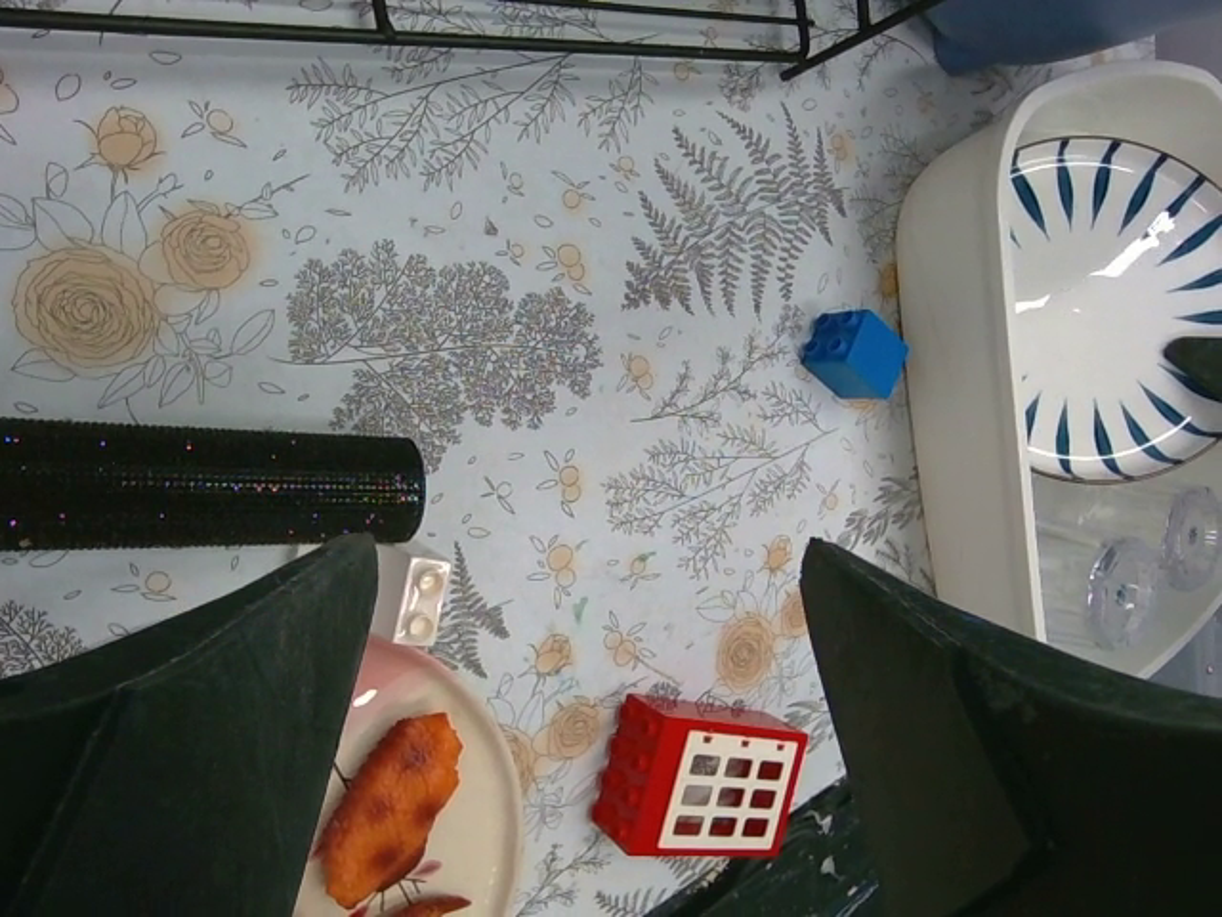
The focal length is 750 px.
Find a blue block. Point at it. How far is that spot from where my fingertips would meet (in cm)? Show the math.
Where the fingertips would meet: at (589, 556), depth ≈ 14.9 cm
Blue block: at (854, 352), depth ≈ 37.5 cm
Ahead = object depth - fingertip depth = 37.5 - 14.9 = 22.6 cm
Right of the fingertips ≈ 13.1 cm
Down from the fingertips ≈ -7.5 cm
Straight-line distance = √(ahead² + right² + down²) = √(22.6² + 13.1² + (-7.5)²) = 27.2 cm
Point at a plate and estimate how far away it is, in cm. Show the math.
Location: (1114, 220)
Opposite edges: (1112, 140), (1112, 482)
Apparent size = 482 - 140 = 342 px
Real size ≈ 19.9 cm
Depth = focal length · real size / apparent size = 750 · 19.9 / 342 = 43.6 cm
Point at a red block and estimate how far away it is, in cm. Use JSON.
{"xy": [697, 782], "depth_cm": 34.3}
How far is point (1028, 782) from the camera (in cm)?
7.2
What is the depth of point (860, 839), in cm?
46.5
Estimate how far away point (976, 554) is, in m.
0.414
